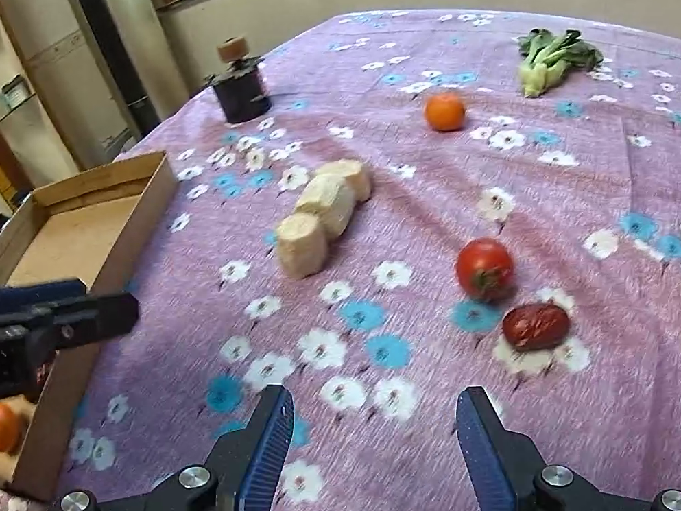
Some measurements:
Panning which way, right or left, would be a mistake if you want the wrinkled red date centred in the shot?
left

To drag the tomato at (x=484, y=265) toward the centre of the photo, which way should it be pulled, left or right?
left

